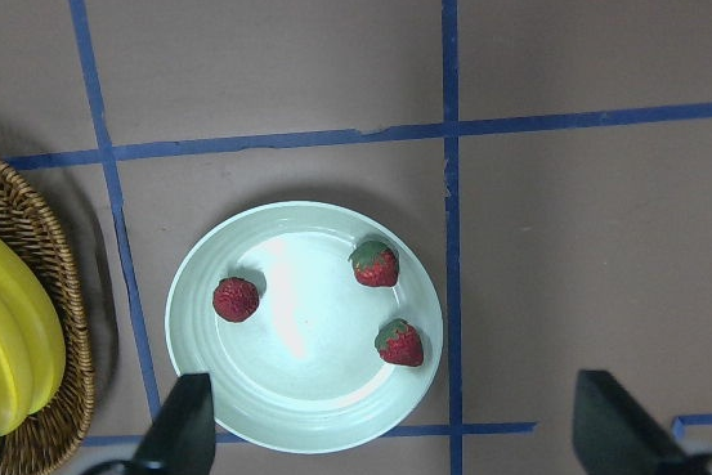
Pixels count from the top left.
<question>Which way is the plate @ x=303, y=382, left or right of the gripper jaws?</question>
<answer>Left for the plate @ x=303, y=382.</answer>
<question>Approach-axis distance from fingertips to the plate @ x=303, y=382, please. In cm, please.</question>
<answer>The plate @ x=303, y=382 is 27.6 cm ahead.</answer>
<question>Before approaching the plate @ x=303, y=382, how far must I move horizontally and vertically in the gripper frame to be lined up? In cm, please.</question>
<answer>Move the gripper 5.2 cm left and 12.9 cm down.</answer>
